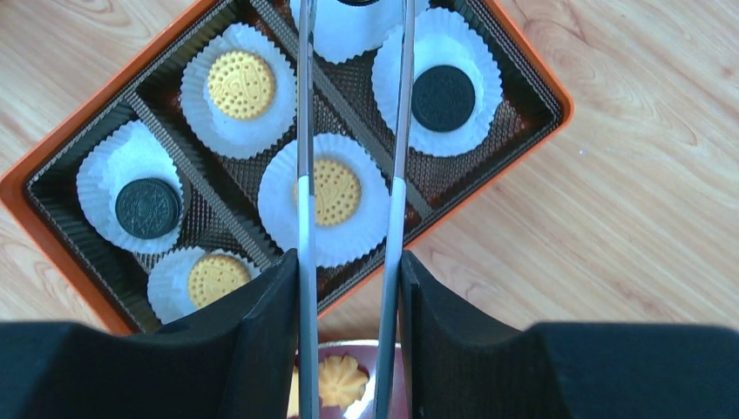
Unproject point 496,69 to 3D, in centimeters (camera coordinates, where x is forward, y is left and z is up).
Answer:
(24.5, -8.6, 9.0)

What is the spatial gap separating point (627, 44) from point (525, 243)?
0.16m

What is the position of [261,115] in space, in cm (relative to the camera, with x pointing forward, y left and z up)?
(27.3, 7.6, 6.7)

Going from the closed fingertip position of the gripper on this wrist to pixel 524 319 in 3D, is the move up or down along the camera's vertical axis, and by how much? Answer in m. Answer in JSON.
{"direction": "down", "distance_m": 0.065}

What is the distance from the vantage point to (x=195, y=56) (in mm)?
258

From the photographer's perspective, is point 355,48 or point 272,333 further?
point 355,48

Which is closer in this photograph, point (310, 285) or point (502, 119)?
point (310, 285)

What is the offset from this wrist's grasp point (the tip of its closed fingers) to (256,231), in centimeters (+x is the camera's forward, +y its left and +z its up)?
(11.0, 7.0, 0.3)

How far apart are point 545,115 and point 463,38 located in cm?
7.5

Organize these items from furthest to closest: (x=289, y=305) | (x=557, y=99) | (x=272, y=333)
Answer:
(x=557, y=99), (x=289, y=305), (x=272, y=333)

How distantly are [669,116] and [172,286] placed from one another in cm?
38.9

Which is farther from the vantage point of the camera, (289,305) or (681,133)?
(681,133)

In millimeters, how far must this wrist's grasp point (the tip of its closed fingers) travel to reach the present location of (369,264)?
100

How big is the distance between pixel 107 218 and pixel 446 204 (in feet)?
0.82

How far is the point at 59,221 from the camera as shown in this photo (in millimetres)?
261

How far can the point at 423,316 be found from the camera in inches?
3.23

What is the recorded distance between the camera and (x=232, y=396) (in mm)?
64

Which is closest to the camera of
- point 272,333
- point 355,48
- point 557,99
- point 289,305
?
point 272,333

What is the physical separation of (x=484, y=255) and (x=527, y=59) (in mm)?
138

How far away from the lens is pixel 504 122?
0.865 feet

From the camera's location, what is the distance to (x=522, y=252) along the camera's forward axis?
0.28 m

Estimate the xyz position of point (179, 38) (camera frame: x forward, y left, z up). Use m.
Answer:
(0.240, 0.120, 0.108)

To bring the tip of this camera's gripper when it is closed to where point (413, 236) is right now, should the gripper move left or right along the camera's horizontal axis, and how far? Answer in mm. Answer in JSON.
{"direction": "right", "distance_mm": 36}

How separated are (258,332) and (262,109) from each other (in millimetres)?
223

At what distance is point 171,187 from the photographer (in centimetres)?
28.2

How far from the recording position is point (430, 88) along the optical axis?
10.32 inches

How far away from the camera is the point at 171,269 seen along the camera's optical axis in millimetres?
283
